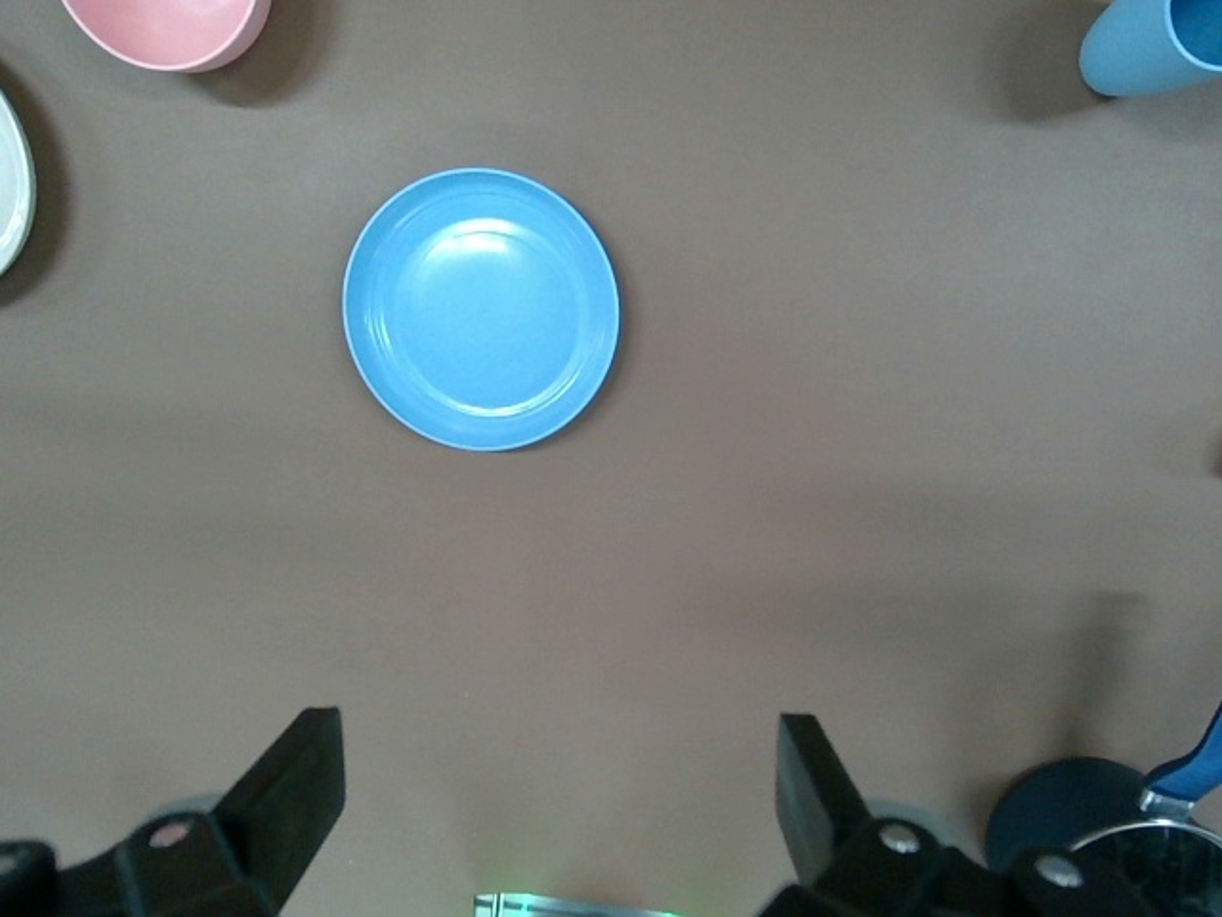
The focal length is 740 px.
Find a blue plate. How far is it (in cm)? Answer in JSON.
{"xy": [482, 300], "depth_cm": 54.2}
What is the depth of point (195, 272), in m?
0.548
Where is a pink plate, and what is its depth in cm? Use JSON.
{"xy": [184, 37], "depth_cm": 50.4}
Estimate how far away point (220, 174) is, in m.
0.532
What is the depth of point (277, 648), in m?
0.614
